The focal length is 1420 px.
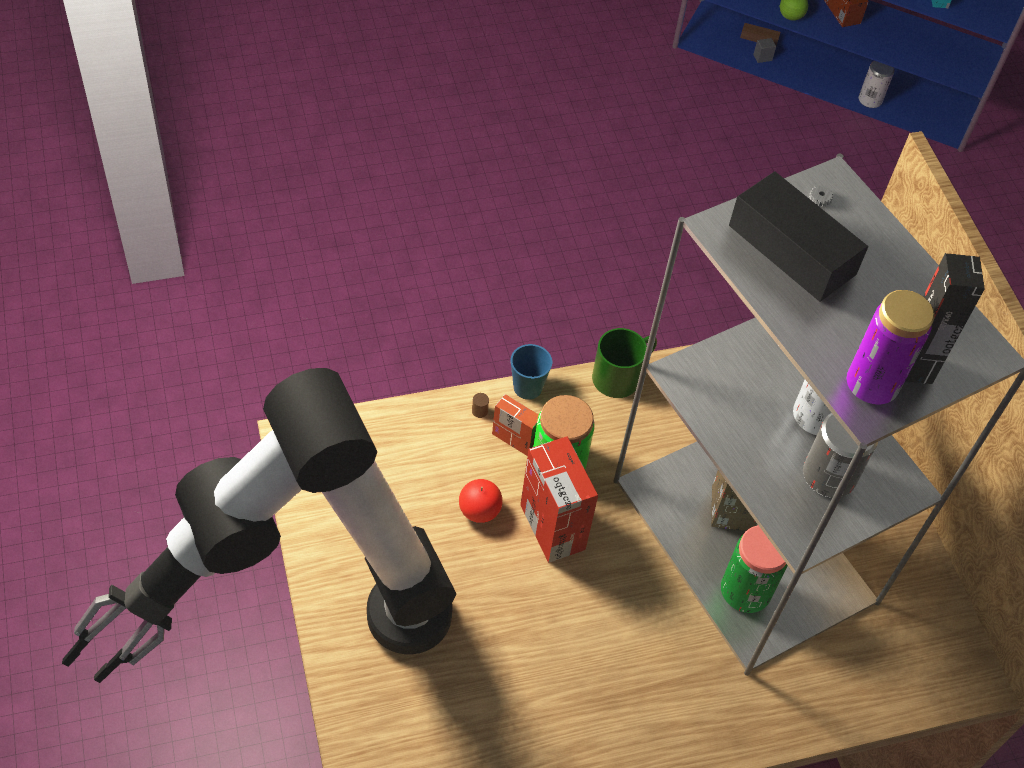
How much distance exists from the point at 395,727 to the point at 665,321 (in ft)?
5.368

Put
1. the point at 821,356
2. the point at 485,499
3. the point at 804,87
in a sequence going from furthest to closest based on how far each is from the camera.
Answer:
the point at 804,87
the point at 485,499
the point at 821,356

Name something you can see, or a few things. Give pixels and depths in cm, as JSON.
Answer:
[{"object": "box", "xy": [797, 236], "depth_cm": 167.0}, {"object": "cup", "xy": [530, 370], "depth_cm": 235.5}]

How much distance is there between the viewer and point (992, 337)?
1675 millimetres

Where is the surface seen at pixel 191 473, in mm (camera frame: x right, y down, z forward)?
(-382, 107, 1691)

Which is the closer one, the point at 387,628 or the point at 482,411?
the point at 387,628

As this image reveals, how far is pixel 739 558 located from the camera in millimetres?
2051

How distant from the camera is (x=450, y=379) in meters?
3.281

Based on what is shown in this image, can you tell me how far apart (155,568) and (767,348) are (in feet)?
2.954

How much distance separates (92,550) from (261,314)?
0.697 m

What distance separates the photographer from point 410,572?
6.256 feet

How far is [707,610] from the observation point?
2.138 meters

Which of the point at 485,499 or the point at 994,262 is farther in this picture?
the point at 485,499

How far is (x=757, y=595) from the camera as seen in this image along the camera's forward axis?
2086mm

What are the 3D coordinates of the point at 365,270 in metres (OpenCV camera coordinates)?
(-0.355, -0.275, 3.445)

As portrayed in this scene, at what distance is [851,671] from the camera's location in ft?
6.913

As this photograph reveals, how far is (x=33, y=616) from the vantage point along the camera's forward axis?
288.0 centimetres

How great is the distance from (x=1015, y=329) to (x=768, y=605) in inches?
21.66
